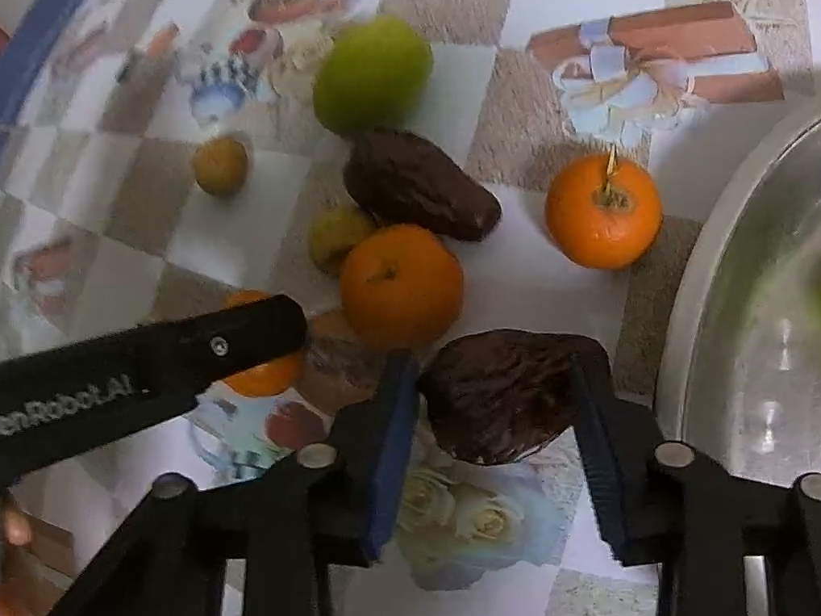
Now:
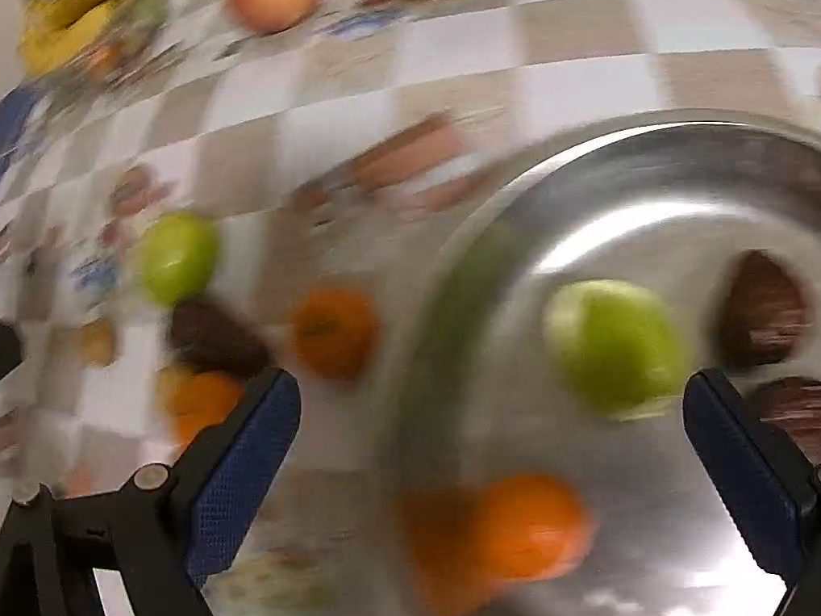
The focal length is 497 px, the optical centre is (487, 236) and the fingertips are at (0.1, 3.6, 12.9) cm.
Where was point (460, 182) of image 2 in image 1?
[747, 81]
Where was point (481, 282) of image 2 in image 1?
[784, 197]
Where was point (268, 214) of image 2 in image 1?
[499, 52]
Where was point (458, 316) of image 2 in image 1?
[766, 228]
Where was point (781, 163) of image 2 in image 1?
out of view
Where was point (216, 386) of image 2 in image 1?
[426, 245]
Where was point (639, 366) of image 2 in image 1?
out of view
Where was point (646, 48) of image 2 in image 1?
out of view
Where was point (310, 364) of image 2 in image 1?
[562, 245]
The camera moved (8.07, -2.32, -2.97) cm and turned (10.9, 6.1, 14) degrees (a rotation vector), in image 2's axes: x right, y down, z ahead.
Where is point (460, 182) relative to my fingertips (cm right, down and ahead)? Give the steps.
Match in image 1: (747, 81)
Lens distortion: too large to triangulate
Estimated depth ≈ 21.7 cm
Right of the camera = (x − centre x) × depth / focal length = (460 − 487) × 21.7 / 497 = -1.2 cm
Down from the camera = (y − centre y) × depth / focal length = (182 − 236) × 21.7 / 497 = -2.4 cm
Offset = (right, down, depth) − fingertips = (-1.2, -2.4, 21.7) − (0.1, 3.6, 12.9) = (-1.3, -6.0, 8.8) cm
Between the fingers? no
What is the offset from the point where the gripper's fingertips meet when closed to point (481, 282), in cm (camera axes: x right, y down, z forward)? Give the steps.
Match in image 1: (784, 197)
Lens distortion: too large to triangulate
Estimated depth ≈ 17.9 cm
Right of the camera = (x − centre x) × depth / focal length = (481 − 487) × 17.9 / 497 = -0.2 cm
Down from the camera = (y − centre y) × depth / focal length = (282 − 236) × 17.9 / 497 = 1.7 cm
Offset = (right, down, depth) − fingertips = (-0.2, 1.7, 17.9) − (0.1, 3.6, 12.9) = (-0.3, -1.9, 5.0) cm
Between the fingers? no
